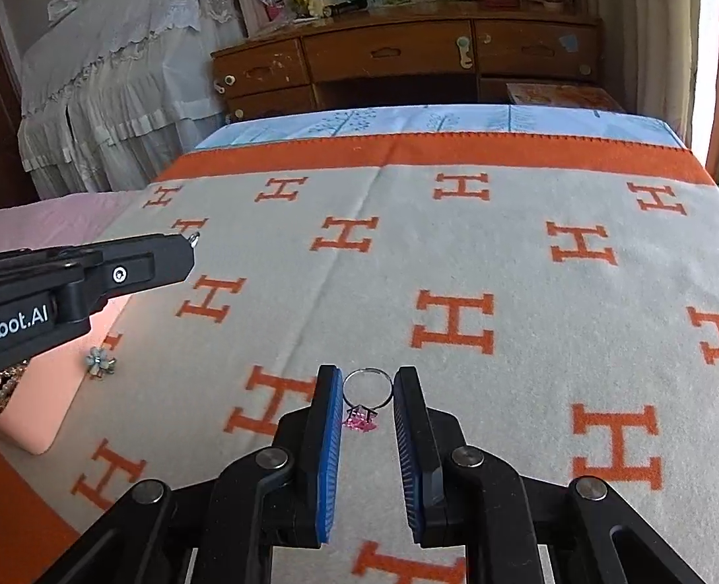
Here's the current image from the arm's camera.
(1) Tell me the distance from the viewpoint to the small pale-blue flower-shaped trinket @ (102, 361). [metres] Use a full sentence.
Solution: Seen from the camera, the small pale-blue flower-shaped trinket @ (102, 361) lies at a depth of 0.240m.
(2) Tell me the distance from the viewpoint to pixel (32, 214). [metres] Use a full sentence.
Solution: Seen from the camera, pixel (32, 214) lies at a depth of 0.970m.
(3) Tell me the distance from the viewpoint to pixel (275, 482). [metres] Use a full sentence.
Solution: Seen from the camera, pixel (275, 482) lies at a depth of 0.073m.
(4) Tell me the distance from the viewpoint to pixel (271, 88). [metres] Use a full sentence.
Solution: Seen from the camera, pixel (271, 88) lies at a depth of 1.161m.
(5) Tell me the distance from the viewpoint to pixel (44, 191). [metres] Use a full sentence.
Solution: Seen from the camera, pixel (44, 191) lies at a depth of 1.797m.
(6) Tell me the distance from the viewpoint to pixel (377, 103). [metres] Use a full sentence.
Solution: Seen from the camera, pixel (377, 103) lies at a depth of 1.156m.
